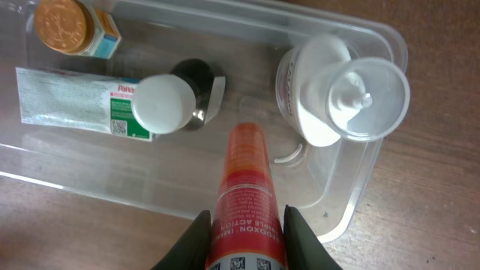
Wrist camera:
The span of the white cap seen at (x=163, y=104) from edge to edge is 3.3 cm.
Between the white cap seen at (x=163, y=104) and the container seen at (x=159, y=176), the one more in the foreground is the white cap.
